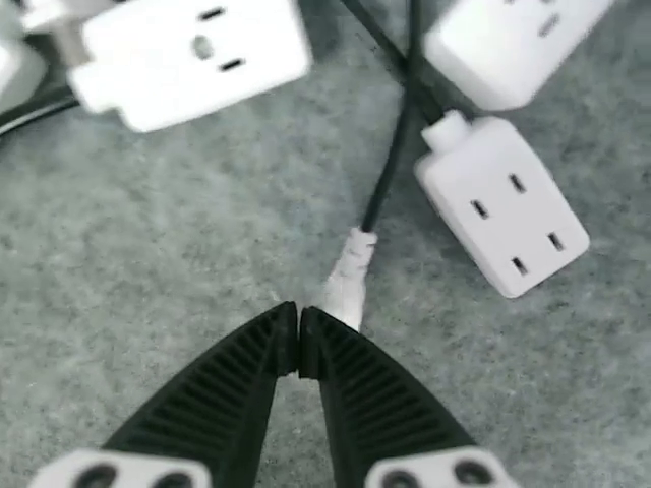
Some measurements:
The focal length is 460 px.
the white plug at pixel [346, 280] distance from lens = 0.156 meters
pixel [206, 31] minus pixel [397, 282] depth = -0.049 meters
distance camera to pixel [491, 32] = 0.113 meters
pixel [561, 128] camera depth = 0.144 meters
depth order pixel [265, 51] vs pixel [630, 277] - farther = pixel [630, 277]
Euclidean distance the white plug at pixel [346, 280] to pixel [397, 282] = 0.018 meters
